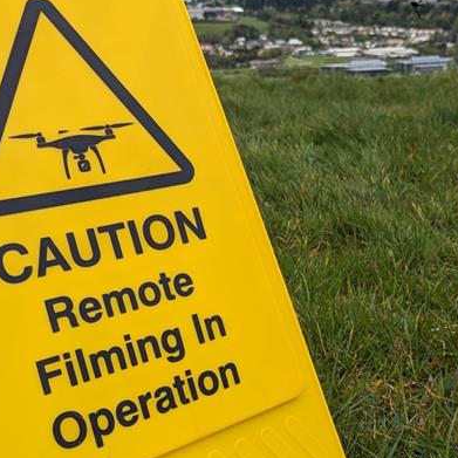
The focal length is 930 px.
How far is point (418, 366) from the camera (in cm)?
90.2
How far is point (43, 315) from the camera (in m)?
0.71
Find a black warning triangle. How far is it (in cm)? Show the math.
Location: (5, 111)
Edges: (12, 46), (108, 196)
Span in pixels = √((108 − 12)² + (196 − 46)²) = 178 px
Physical span ≈ 14.0 cm
Depth = focal length × physical span / span in pixels = 930 × 14.0 / 178 = 73.1 cm
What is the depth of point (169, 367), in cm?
73.5
